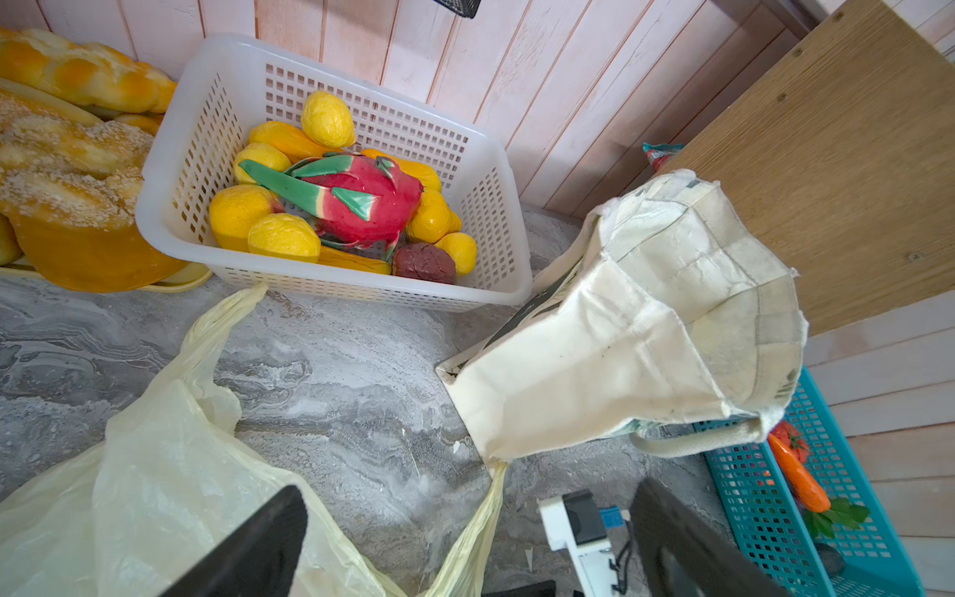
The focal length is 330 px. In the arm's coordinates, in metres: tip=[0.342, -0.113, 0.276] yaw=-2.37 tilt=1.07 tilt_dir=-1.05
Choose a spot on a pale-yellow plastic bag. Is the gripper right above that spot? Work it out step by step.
Pale-yellow plastic bag: at (84, 538)
Going straight down, the gripper lands at: (342, 520)
Error right in the picture ~ -0.172 m
Error up in the picture ~ -0.010 m
Picture right, in the arm's axes = (cos(yaw), sin(yaw)) = (cos(-2.37), sin(-2.37)) = (-0.717, -0.697)
Picture up, in the arm's axes = (-sin(yaw), cos(yaw)) = (0.697, -0.717)
Move = error right * picture right + error up * picture up = -0.172 * (-0.717, -0.697) + (-0.010) * (0.697, -0.717) = (0.116, 0.127) m
Goal = tip + move = (0.342, -0.113) + (0.116, 0.127) = (0.458, 0.014) m
Distance to move = sqrt(0.116**2 + 0.127**2) = 0.172 m
Lined up (within 0.02 m)? 0.172 >= 0.02, so no
